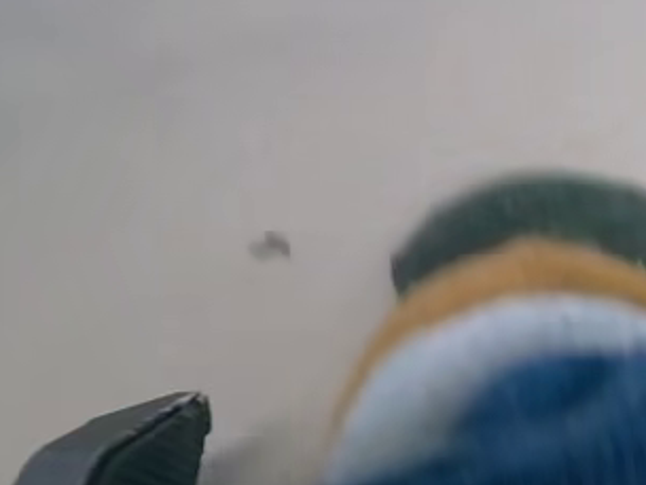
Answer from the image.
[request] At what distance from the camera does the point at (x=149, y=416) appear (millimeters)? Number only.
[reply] 92
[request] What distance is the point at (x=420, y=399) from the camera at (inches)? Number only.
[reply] 4.3
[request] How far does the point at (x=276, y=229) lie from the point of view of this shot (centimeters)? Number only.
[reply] 17.4
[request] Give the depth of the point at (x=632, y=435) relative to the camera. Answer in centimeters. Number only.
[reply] 9.5
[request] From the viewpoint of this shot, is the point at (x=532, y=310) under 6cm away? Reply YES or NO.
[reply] NO.
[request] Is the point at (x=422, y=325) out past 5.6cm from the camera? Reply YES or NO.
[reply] YES.
